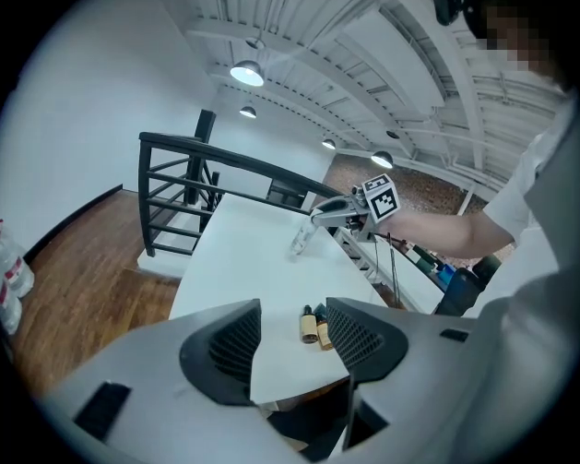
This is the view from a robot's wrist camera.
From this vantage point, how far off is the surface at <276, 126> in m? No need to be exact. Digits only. 4.6
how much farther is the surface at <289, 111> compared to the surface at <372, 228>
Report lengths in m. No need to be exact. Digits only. 4.1
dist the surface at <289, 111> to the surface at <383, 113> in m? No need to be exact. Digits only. 3.8
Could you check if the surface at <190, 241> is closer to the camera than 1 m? No.
